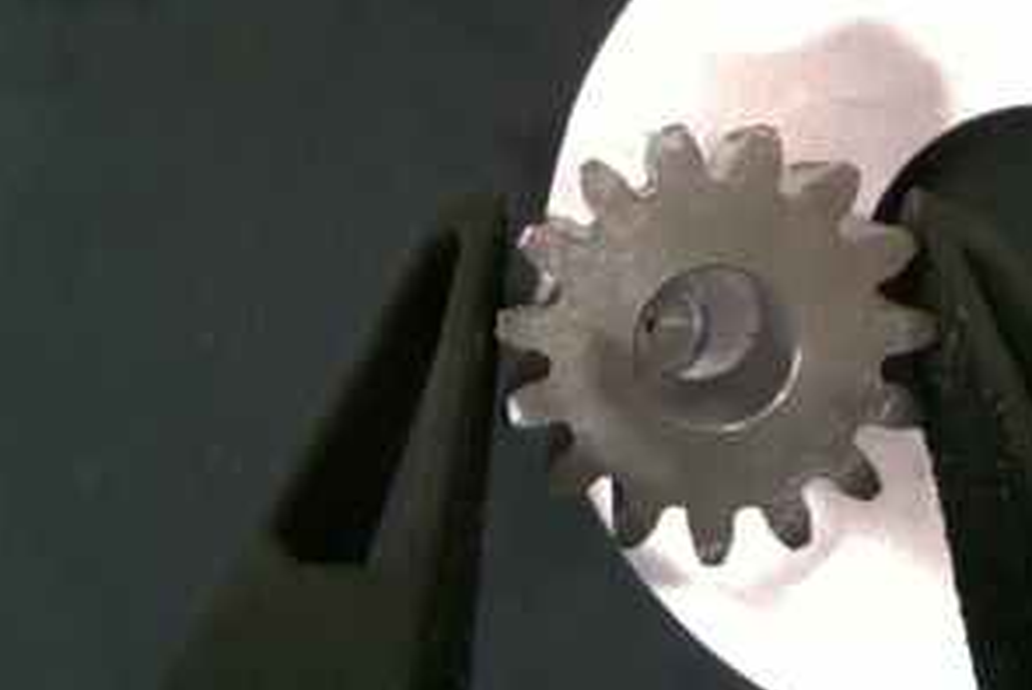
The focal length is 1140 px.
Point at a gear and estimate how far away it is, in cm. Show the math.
Location: (711, 320)
Endpoints: (676, 126), (745, 505)
Apparent size = sqrt((745 - 676)^2 + (505 - 126)^2) = 385 px
True size ≈ 3.7 cm
Distance = focal length * true size / apparent size = 1140 * 3.7 / 385 = 11.0 cm
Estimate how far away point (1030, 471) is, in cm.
8.6
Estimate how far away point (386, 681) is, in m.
0.069
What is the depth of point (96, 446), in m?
0.168
